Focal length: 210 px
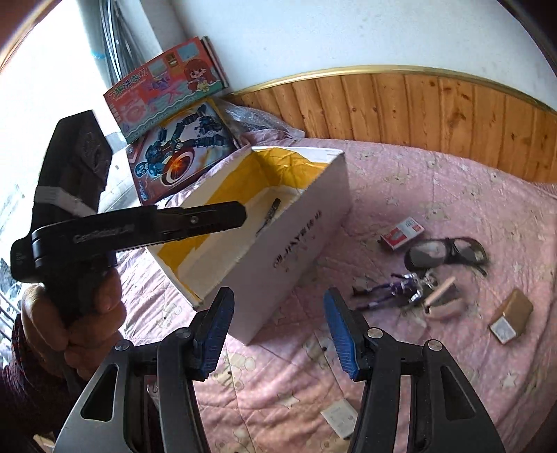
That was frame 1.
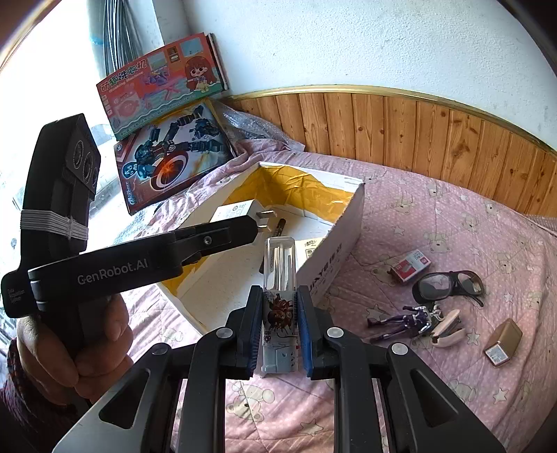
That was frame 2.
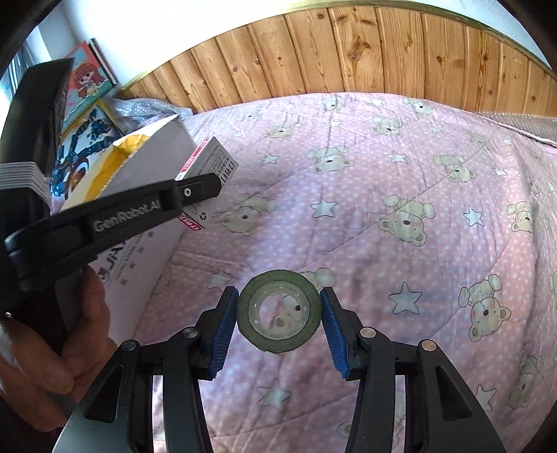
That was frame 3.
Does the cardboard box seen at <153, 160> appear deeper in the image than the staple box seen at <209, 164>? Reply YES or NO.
YES.
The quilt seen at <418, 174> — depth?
21.2 cm.
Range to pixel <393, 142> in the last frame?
25.3 cm.
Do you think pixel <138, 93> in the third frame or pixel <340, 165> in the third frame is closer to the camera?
Pixel <340, 165> in the third frame.
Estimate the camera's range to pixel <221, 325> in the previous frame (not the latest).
31.2 cm.
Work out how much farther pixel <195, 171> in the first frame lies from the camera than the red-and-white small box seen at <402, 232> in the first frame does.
41.3 cm.
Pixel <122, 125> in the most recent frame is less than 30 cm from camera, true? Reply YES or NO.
NO.
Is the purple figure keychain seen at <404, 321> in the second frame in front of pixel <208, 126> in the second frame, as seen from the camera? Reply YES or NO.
YES.
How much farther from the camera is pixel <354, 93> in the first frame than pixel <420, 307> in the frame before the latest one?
22.9 cm.
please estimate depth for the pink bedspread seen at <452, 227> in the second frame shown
34.5 cm.
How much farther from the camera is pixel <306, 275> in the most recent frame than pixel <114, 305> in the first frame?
7.7 cm.
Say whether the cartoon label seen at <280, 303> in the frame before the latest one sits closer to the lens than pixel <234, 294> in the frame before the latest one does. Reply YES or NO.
YES.
